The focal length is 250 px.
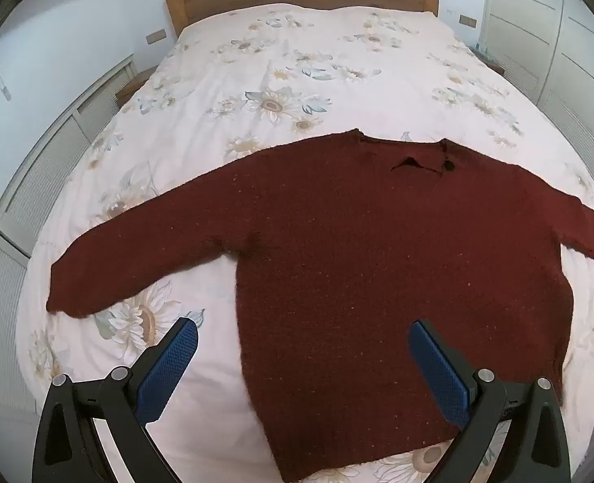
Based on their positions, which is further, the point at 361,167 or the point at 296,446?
the point at 361,167

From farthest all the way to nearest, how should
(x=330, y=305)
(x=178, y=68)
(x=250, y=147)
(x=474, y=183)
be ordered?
(x=178, y=68) > (x=250, y=147) > (x=474, y=183) > (x=330, y=305)

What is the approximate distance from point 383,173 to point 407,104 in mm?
267

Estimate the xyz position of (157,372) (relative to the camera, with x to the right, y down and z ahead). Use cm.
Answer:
(-4.9, 4.5, 6.9)

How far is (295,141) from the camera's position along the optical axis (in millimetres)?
413

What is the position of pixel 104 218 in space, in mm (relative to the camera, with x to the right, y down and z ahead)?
(-357, -44, 361)

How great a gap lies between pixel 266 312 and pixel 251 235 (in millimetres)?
101

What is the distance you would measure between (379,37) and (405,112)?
74.7 centimetres

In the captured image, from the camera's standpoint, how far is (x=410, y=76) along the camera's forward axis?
564 millimetres

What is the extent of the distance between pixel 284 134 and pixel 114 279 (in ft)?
1.231

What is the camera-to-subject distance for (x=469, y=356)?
8.25 inches

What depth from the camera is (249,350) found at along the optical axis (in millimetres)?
242

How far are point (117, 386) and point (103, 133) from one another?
862 mm

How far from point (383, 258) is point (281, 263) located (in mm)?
120

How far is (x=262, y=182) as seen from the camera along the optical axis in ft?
1.161

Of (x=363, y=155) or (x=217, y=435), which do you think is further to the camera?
(x=363, y=155)

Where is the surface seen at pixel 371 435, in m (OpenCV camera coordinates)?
(0.073, 0.190, 0.183)

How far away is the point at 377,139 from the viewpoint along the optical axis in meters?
0.388

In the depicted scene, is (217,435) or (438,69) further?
(438,69)

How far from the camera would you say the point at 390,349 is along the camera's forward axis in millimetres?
228

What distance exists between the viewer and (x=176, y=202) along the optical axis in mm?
351

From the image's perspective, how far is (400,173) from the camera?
350 millimetres

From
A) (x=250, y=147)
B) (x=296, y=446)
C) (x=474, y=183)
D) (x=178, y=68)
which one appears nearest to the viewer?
(x=296, y=446)
